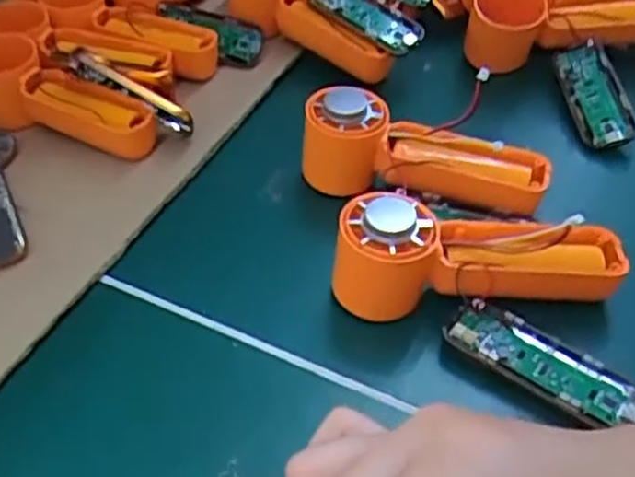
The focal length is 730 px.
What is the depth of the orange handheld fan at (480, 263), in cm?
34.2
